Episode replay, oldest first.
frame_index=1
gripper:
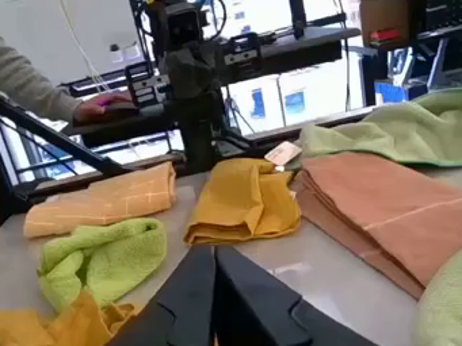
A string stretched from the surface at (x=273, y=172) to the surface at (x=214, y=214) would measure 139 millimeters.
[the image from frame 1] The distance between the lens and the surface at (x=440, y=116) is 644 millimeters.
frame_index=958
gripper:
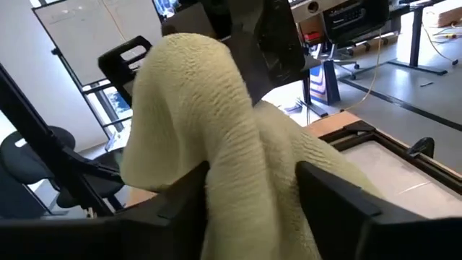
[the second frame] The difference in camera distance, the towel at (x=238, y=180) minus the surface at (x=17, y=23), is -2455 millimeters.
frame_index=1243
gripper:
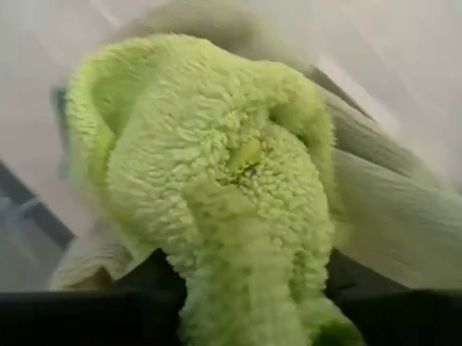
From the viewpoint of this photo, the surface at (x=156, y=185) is 75 millimeters away.
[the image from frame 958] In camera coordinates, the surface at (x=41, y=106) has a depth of 2854 millimeters.
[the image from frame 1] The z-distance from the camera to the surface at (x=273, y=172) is 638 millimeters.
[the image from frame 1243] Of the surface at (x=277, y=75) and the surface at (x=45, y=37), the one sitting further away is the surface at (x=45, y=37).
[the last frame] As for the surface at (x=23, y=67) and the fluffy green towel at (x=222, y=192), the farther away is the surface at (x=23, y=67).
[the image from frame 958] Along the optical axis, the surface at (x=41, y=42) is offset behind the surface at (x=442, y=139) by 824 millimeters.
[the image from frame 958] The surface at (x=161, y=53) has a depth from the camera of 94 millimeters.
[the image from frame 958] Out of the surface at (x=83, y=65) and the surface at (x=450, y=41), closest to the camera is the surface at (x=83, y=65).
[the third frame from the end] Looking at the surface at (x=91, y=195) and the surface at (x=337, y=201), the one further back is the surface at (x=91, y=195).
